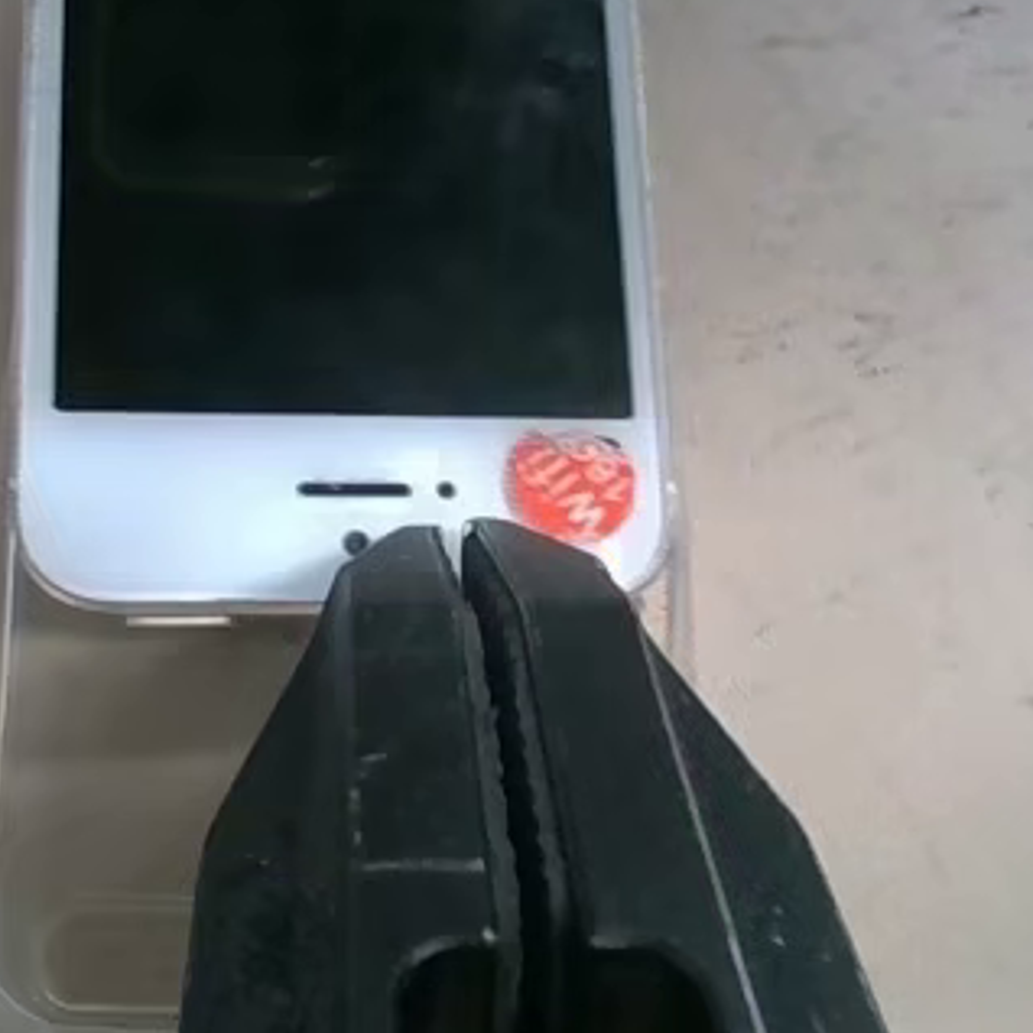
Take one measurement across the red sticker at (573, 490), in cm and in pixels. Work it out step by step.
True span ≈ 1.1 cm
Opposite edges: (504, 486), (636, 495)
Apparent span = √((636 − 504)² + (495 − 486)²) = 132 px
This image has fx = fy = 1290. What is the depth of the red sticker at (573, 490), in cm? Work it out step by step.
Depth = focal length × true span ÷ apparent span = 1290 × 1.1 ÷ 132 = 10.8 cm
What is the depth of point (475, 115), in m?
0.116
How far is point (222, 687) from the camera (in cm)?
11.1
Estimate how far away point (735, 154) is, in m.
0.135
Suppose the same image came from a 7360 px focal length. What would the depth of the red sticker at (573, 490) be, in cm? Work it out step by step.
Depth = focal length × true span ÷ apparent span = 7360 × 1.1 ÷ 132 = 61.3 cm
